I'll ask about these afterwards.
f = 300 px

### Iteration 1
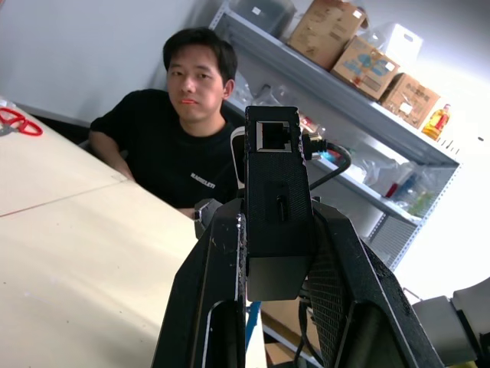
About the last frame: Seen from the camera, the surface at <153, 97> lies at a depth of 914 millimeters.

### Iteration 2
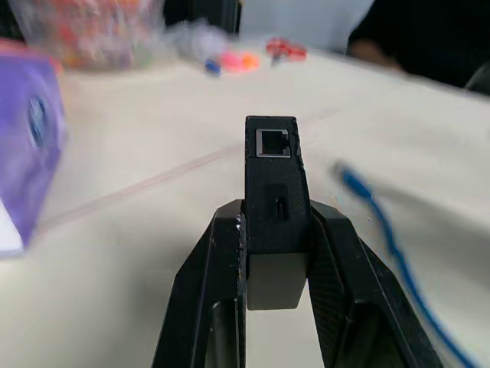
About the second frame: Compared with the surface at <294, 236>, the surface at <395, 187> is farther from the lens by 169 millimeters.
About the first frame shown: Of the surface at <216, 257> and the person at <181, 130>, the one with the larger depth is the person at <181, 130>.
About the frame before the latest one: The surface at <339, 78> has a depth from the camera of 1434 millimeters.
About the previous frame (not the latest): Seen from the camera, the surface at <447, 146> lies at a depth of 1474 millimeters.
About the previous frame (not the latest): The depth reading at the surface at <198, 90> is 814 millimeters.
